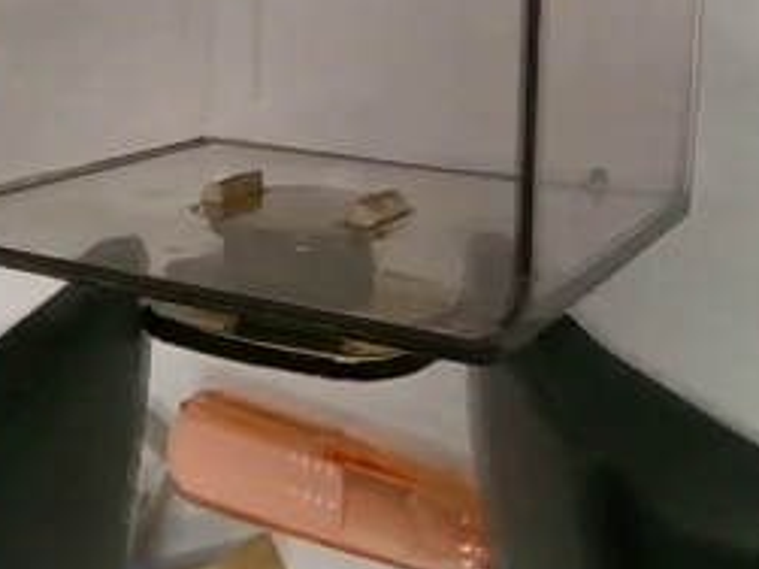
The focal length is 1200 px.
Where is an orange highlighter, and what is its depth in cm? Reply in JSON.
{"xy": [267, 467], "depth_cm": 27.5}
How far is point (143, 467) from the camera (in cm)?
30.7
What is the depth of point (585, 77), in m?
0.106
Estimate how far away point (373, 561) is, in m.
0.268
